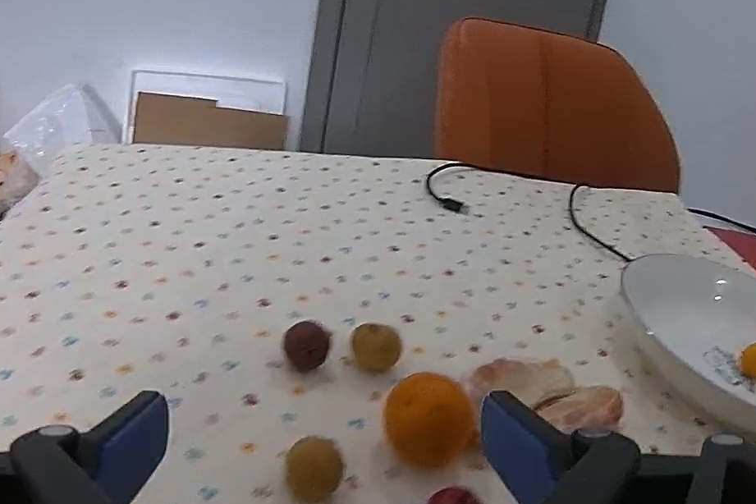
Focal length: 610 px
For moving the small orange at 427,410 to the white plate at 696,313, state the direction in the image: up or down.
Up.
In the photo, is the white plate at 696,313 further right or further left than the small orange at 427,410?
Right.
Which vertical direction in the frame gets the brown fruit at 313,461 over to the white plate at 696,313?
Up.
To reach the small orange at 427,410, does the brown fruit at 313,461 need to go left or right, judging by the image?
Right.
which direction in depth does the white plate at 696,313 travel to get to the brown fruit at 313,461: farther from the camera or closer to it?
Closer.
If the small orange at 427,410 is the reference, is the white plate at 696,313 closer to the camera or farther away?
Farther.
